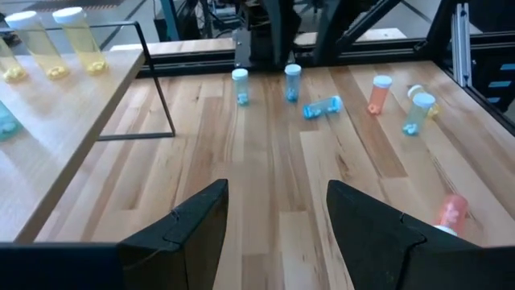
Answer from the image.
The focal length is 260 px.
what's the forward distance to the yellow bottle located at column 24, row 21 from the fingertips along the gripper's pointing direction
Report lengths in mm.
172 mm
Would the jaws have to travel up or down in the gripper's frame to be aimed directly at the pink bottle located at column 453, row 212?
down
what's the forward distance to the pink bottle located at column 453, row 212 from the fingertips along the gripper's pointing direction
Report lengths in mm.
146 mm
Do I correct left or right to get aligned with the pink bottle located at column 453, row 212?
right
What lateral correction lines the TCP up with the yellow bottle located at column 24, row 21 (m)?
0.232 m to the left
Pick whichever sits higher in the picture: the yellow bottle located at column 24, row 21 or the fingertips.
the yellow bottle located at column 24, row 21
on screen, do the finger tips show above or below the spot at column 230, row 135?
below
